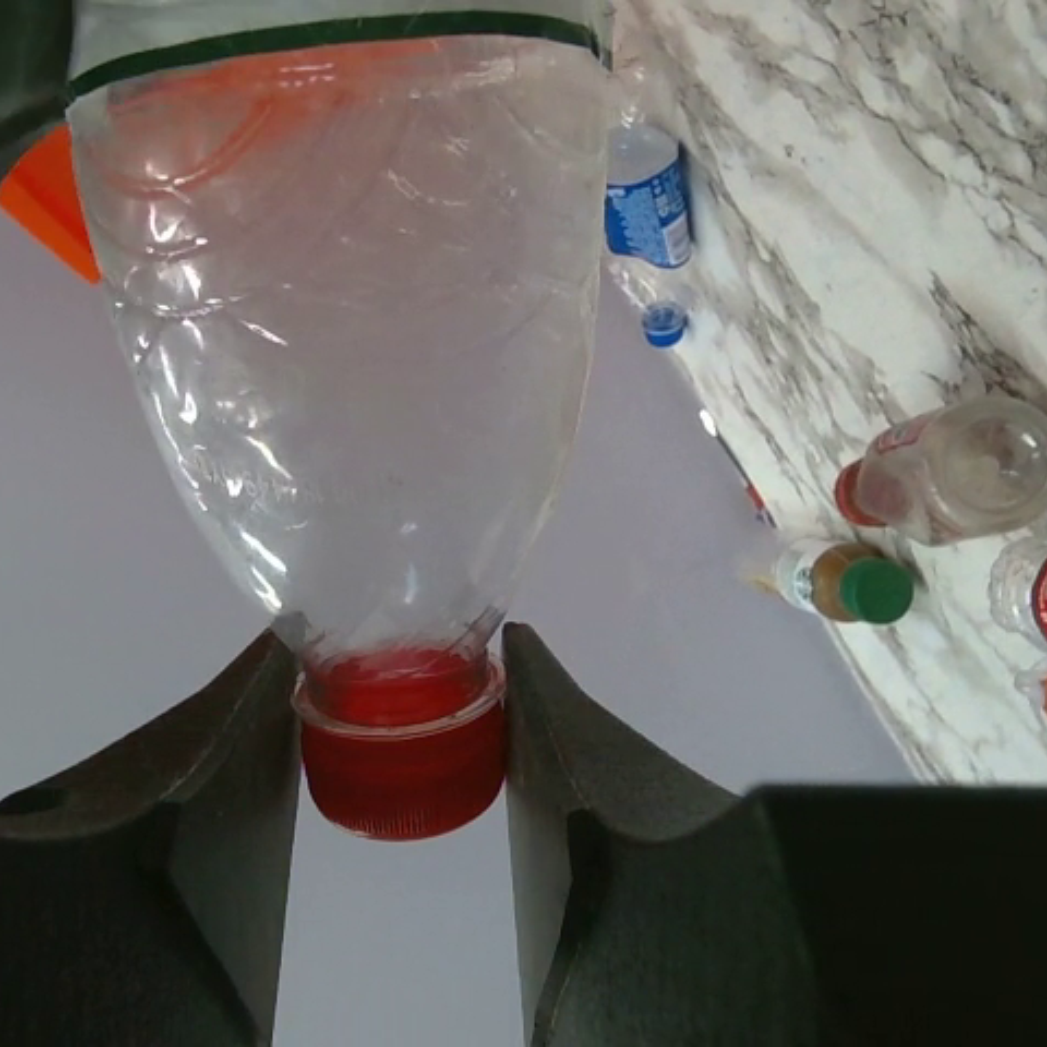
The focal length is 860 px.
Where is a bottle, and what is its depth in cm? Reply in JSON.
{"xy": [969, 470], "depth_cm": 34.7}
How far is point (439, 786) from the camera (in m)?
0.11
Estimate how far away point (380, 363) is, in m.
0.09
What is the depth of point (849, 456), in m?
0.53
